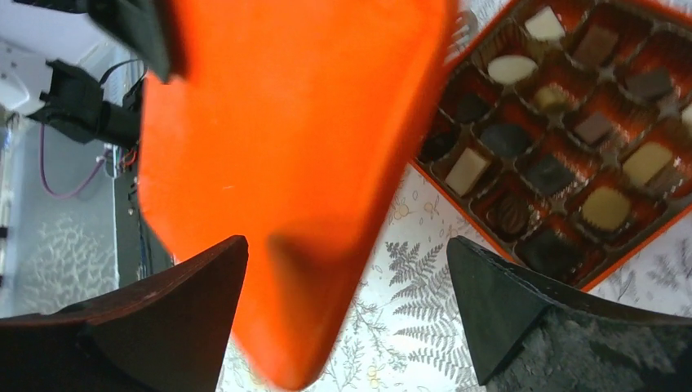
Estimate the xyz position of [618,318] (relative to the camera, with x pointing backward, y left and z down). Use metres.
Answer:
(-0.061, -0.047, 0.021)

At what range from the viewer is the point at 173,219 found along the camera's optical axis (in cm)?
21.2

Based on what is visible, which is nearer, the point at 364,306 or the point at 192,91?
the point at 192,91

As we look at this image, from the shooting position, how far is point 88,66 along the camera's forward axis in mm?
735

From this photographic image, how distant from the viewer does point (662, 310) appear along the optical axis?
23.5cm

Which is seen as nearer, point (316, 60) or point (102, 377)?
point (102, 377)

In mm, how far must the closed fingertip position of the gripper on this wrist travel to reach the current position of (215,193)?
76

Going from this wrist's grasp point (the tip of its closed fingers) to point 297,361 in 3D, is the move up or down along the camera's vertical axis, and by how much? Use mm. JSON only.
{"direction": "down", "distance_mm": 49}

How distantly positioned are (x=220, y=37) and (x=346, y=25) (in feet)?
0.253

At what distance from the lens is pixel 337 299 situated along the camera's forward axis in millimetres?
132

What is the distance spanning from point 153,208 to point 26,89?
1.153 feet

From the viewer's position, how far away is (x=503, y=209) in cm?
26.9

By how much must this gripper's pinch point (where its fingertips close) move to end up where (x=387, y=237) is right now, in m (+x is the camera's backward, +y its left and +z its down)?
(-0.190, -0.037, 0.017)

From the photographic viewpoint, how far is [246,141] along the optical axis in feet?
0.520

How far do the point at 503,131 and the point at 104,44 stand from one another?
81.1cm

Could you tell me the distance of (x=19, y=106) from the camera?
431mm

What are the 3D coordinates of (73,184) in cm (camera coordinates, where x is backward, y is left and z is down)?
(-65.6, 51.8, -3.0)

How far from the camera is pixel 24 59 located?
422 millimetres

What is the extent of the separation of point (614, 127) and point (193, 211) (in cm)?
27.9

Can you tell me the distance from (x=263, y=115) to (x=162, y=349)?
9.7 cm

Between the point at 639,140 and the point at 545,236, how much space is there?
0.289 ft

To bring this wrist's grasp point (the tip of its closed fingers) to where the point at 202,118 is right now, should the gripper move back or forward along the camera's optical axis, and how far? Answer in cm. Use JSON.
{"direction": "forward", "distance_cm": 3.1}

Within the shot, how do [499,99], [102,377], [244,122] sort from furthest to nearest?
[499,99] > [244,122] > [102,377]

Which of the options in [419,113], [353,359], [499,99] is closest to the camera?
[419,113]

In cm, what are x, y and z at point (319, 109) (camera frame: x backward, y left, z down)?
(-12.6, 1.1, -3.3)

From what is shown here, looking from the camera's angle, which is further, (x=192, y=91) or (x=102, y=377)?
(x=192, y=91)

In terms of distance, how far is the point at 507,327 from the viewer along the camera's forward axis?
9.4 cm
